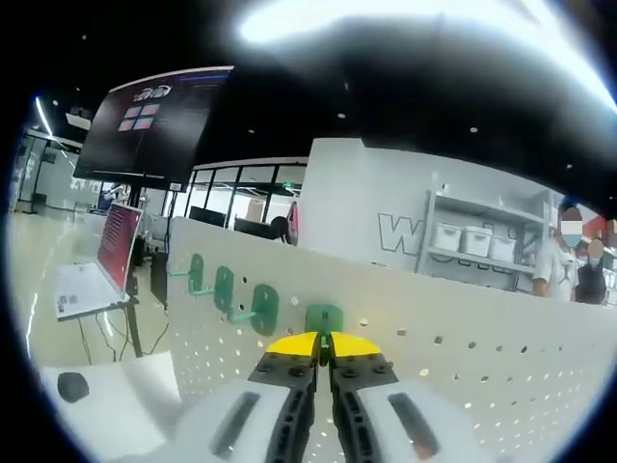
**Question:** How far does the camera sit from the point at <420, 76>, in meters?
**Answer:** Roughly 1.32 meters

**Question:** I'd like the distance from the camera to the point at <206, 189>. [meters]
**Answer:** Roughly 4.48 meters

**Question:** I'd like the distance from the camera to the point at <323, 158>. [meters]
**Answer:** Roughly 2.84 meters

